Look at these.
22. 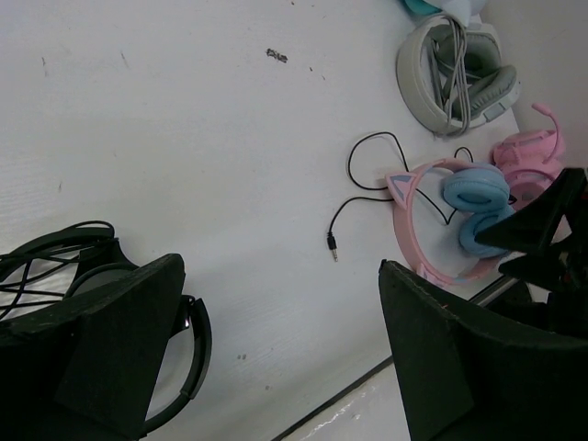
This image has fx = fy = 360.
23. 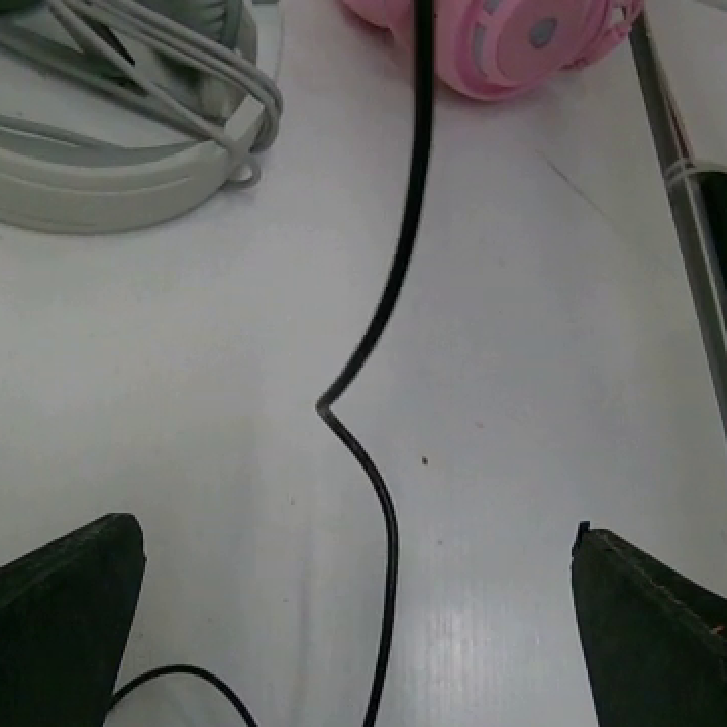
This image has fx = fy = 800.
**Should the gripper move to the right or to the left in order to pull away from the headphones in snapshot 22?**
Left

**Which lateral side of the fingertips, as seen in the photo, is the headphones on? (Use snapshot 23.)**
Left

